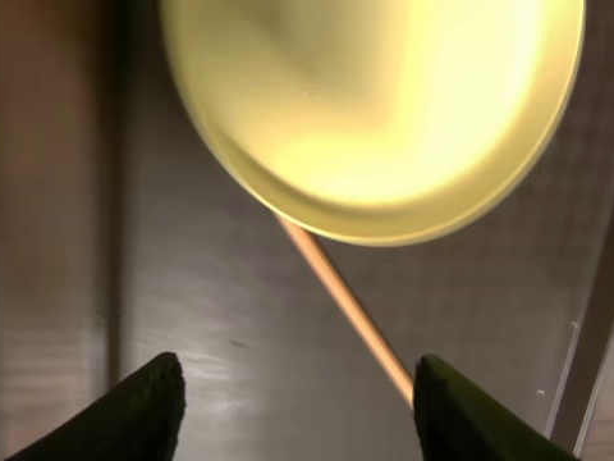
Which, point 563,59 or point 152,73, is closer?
point 152,73

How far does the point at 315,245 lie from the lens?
8.19 inches

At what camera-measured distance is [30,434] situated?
0.637ft

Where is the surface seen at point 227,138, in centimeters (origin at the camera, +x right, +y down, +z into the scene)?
(-3.6, -4.1, 18.4)

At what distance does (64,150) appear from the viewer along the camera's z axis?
0.17 metres

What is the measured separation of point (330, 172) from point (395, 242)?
0.154 feet

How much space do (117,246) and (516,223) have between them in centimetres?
21.3

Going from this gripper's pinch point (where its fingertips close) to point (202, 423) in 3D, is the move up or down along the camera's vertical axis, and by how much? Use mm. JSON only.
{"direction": "down", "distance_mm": 68}

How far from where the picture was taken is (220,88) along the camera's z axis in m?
0.18

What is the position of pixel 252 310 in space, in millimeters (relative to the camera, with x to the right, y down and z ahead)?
(-28, 40, 209)

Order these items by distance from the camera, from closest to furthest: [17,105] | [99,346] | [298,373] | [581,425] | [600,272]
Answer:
1. [17,105]
2. [99,346]
3. [298,373]
4. [600,272]
5. [581,425]

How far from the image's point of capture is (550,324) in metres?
0.27

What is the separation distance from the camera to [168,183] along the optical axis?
0.602 ft

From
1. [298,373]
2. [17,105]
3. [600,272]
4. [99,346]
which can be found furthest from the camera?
[600,272]

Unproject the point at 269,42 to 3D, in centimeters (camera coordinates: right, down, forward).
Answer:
(-1.6, -8.0, 17.7)

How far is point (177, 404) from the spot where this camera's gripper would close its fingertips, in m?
0.03

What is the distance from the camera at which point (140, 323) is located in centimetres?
19.5

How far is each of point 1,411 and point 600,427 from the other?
1.249ft

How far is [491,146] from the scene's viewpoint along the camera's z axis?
21.6cm

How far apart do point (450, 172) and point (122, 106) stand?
0.16 metres

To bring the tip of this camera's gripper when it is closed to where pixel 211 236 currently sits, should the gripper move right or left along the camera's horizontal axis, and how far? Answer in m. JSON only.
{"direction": "left", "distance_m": 0.041}

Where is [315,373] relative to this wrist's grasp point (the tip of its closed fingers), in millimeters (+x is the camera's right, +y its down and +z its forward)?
(8, 44, 133)

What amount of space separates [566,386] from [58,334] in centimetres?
30.8

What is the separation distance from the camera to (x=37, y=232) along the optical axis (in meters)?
0.17

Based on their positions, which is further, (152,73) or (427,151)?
(427,151)

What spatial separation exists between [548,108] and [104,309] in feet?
0.78

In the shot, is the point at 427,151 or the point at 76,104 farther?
the point at 427,151
